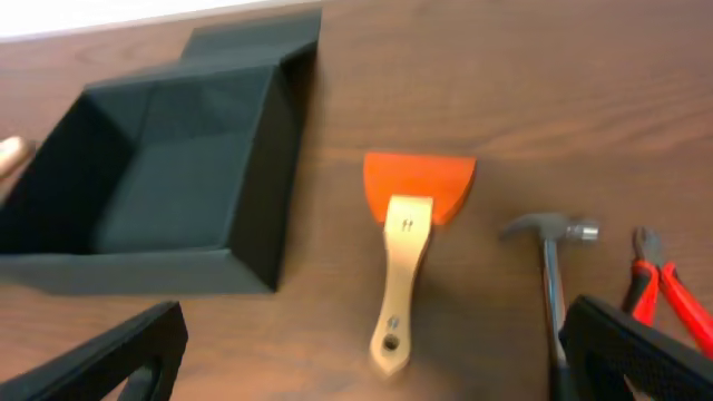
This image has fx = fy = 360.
Is the end effector positioned to the right of the orange-bladed scraper @ [417, 184]?
=> No.
Toward which side of the frame must the red-handled pliers @ [654, 276] be moved to get to the orange-bladed scraper @ [417, 184]? Say left or right.
=> Left.
in the picture, is the orange-bladed scraper @ [417, 184] down or up relative to the red-handled pliers @ [654, 276]?
=> Up.
If you use the orange-bladed scraper @ [417, 184] as a reference, is the small hammer @ [555, 226] on the left or the right in the photo?
=> Right.
